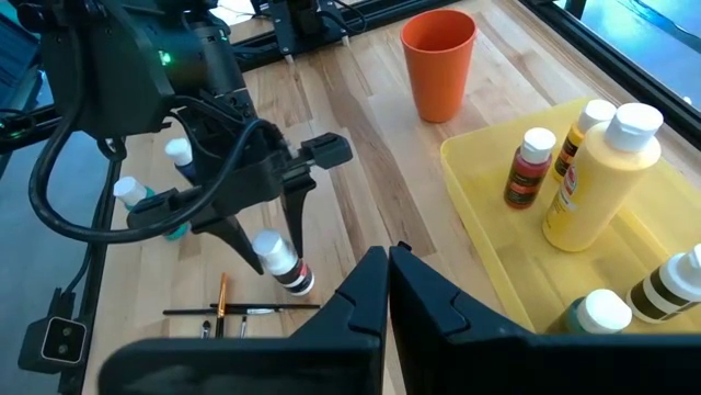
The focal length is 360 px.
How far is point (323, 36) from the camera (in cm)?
63.5
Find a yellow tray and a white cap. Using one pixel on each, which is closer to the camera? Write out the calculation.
Yellow tray: at (541, 275), depth ≈ 35.2 cm
White cap: at (636, 122), depth ≈ 23.6 cm
Depths: 23.6 < 35.2
Closer to the camera: white cap
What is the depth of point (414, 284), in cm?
7.6
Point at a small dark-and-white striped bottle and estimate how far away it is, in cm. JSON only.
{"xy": [665, 294], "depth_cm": 27.2}
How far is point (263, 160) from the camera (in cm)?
22.6
